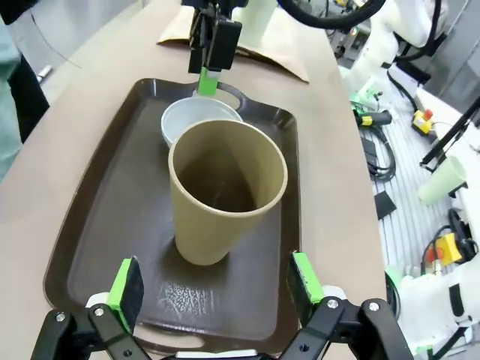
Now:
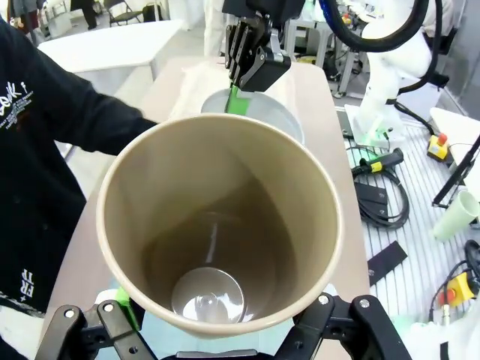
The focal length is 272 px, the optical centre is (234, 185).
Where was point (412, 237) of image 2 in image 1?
[399, 192]
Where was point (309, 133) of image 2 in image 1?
[310, 68]
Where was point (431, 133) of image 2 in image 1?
[415, 110]
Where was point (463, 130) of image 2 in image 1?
[446, 114]
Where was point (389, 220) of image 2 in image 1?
[378, 171]
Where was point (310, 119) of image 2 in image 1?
[310, 57]
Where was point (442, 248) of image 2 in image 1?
[426, 211]
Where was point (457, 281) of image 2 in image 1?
[445, 240]
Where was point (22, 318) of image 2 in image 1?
out of view
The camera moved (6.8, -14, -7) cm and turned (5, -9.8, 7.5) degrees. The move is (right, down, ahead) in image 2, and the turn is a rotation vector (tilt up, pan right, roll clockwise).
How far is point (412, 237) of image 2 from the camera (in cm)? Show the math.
In image 1: (399, 192)
Lens distortion: too large to triangulate
Depth: about 65.7 cm
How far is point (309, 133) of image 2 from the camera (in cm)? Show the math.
In image 1: (310, 68)
Lens distortion: too large to triangulate
Depth: about 69.6 cm
